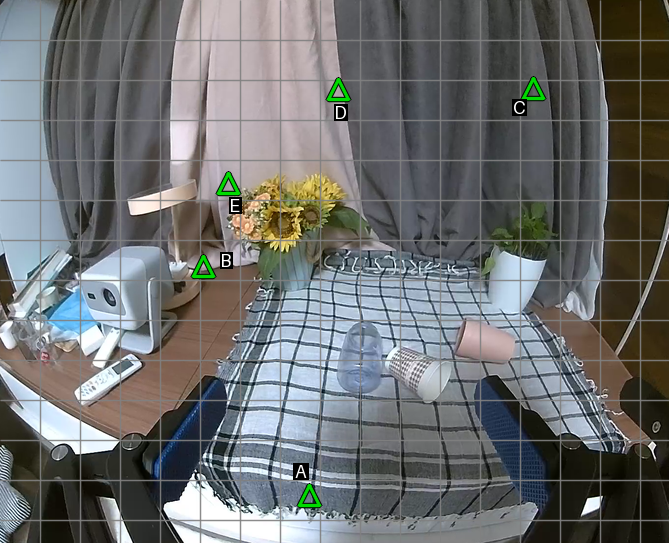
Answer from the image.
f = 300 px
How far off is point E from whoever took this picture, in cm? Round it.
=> ~74 centimeters
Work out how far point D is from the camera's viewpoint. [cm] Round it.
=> ~68 centimeters
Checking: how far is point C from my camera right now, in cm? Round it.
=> ~50 centimeters
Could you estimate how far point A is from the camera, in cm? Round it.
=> ~33 centimeters
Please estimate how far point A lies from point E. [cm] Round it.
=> ~72 centimeters
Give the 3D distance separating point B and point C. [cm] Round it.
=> ~103 centimeters
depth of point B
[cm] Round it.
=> ~86 centimeters
